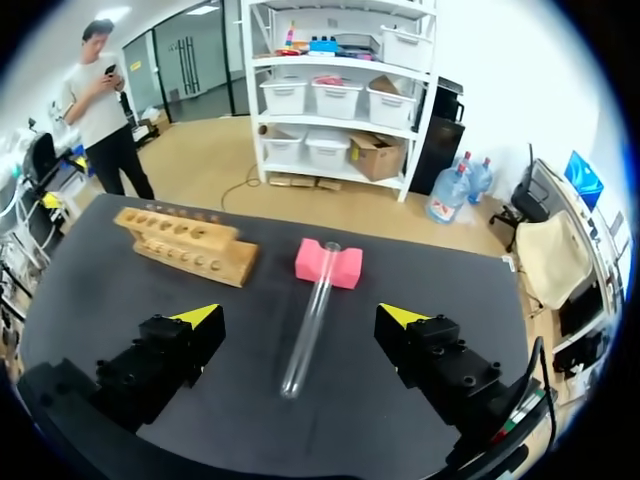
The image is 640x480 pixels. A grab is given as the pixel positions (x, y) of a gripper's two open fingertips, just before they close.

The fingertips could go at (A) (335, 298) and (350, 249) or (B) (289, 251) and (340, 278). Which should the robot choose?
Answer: A

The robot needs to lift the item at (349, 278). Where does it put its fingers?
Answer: [[294, 269], [359, 281]]

